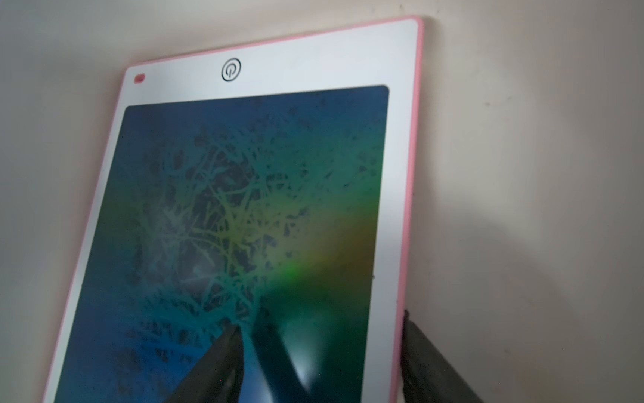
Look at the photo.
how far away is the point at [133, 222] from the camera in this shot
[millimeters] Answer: 138 mm
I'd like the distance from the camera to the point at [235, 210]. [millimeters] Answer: 118 mm
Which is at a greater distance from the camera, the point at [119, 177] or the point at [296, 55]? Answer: the point at [119, 177]
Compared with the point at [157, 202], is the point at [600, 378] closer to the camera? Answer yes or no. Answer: yes
